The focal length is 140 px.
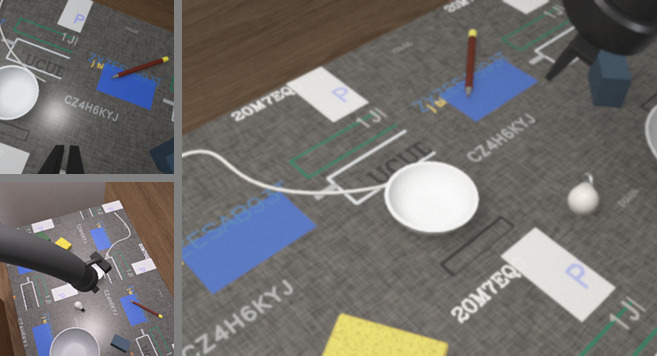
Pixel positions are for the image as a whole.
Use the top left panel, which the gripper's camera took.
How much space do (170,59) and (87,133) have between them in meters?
0.23

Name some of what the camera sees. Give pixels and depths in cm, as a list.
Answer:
- pen (140,67): 26.7 cm
- bowl (9,92): 22.6 cm

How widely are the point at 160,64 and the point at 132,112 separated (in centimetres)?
12.0

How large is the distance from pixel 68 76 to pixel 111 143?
0.14 metres

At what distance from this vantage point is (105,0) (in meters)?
1.18

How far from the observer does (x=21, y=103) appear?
0.737ft

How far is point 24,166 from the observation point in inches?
8.19

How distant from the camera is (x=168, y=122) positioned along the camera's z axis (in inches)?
10.24

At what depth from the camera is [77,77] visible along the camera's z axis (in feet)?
0.83

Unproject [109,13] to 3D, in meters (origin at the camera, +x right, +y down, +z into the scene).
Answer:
(0.049, -0.161, 0.298)

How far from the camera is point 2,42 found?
0.25 m

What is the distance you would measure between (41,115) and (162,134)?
0.724 feet

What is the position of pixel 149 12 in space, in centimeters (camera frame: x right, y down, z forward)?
(55.2, -65.9, 122.2)

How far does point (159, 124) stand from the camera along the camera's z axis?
10.10 inches

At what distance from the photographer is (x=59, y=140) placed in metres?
0.22
